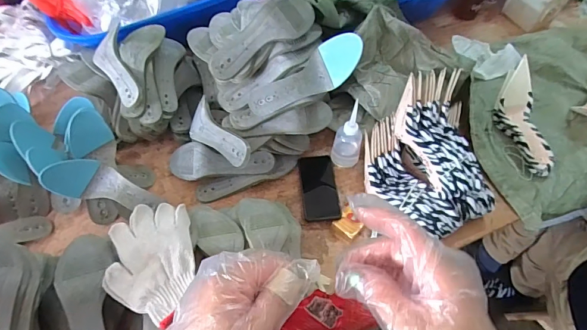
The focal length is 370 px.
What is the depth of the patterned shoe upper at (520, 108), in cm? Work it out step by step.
Edges: (517, 65), (546, 176)
Real span ~ 27.4 cm
Apparent span = sqrt((546 - 517)**2 + (176 - 65)**2) = 115 px
Distance = focal length * real span / apparent span = 370 * 27.4 / 115 = 88.2 cm
